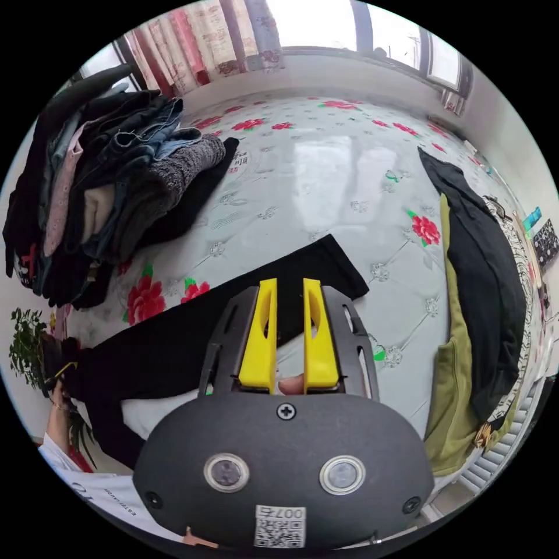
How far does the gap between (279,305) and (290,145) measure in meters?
0.453

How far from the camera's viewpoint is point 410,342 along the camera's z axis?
0.194 metres

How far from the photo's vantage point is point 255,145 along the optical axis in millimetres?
398

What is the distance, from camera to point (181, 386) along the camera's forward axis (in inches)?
8.52

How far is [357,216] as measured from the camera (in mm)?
271

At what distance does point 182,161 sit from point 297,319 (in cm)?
30.9

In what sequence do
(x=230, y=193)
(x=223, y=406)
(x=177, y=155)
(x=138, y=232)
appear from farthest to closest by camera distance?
1. (x=230, y=193)
2. (x=138, y=232)
3. (x=177, y=155)
4. (x=223, y=406)

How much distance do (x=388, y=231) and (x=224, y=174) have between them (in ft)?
1.357

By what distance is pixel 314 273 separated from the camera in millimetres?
247

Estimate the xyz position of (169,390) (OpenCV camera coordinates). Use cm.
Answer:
(-20.1, 19.0, 21.6)

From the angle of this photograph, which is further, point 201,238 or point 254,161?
point 254,161

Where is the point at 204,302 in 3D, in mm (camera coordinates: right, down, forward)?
(-131, 30, 259)

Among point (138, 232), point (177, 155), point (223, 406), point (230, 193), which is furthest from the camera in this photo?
point (230, 193)

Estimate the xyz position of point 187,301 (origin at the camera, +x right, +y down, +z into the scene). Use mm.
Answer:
(-167, 31, 264)

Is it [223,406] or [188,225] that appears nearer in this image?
[223,406]

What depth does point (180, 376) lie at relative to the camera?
22.2 cm

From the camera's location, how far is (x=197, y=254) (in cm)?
29.2

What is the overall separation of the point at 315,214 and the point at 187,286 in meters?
0.272

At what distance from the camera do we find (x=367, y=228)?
10.26 inches

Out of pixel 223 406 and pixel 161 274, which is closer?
pixel 223 406

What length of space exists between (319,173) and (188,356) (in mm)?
452

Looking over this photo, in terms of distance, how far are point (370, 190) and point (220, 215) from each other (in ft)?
1.076

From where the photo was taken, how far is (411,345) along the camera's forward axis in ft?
0.631
